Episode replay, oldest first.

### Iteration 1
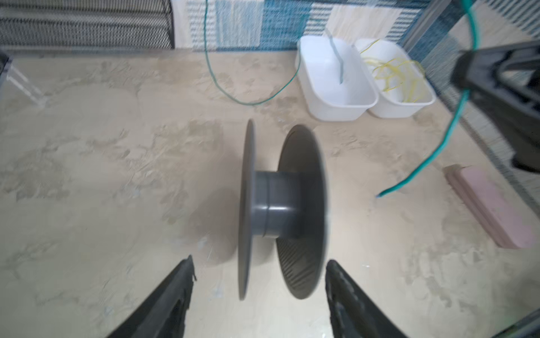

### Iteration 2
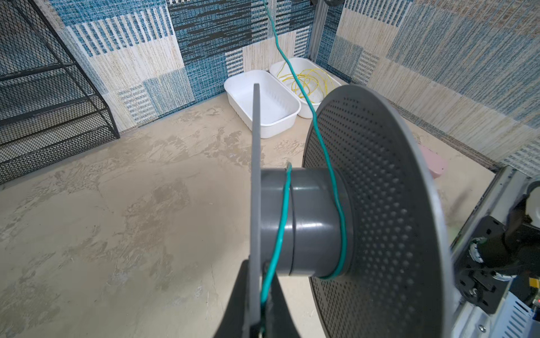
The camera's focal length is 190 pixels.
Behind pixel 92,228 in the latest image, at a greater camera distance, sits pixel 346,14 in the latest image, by 10.9 inches.
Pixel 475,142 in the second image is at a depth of 21.7 inches.
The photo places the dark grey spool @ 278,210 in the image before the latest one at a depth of 8.0 inches.
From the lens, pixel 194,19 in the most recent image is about 20.6 inches away.
